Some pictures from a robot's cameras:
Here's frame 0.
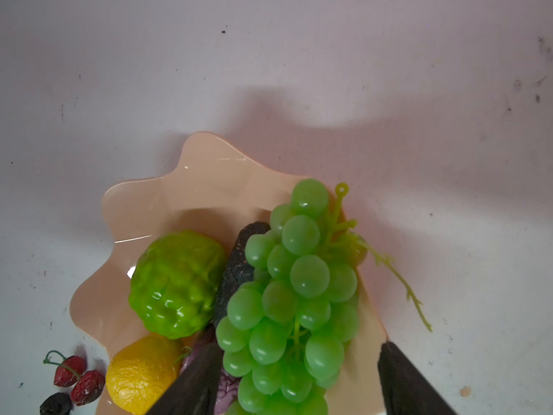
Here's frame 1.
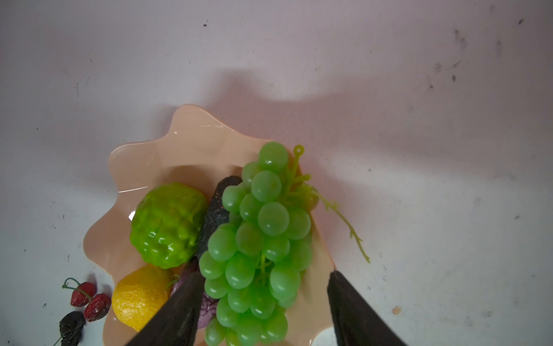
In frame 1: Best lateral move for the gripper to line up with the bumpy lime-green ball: left.
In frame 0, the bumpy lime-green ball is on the left.
